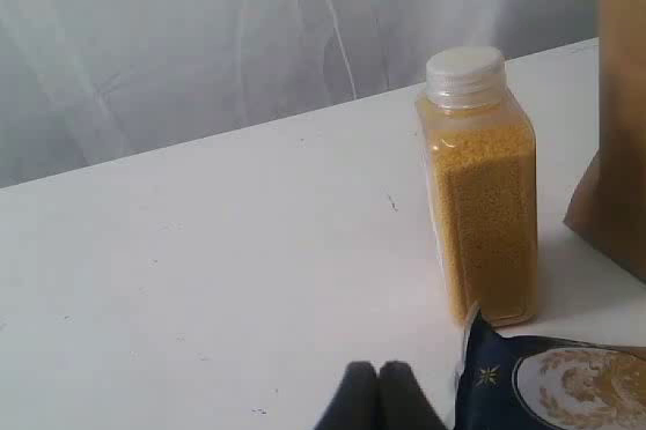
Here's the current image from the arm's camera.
Operator: How far ahead, along the approach direction, is the bottle located at (x=481, y=198) from the gripper fingers, in inches? Round it. Spell it out.
Robot: Seven inches.
Operator: how far is the bottle located at (x=481, y=198) off the gripper centerline, left or right, in inches? Round it. Spell it out.
Robot: Two inches to the right.
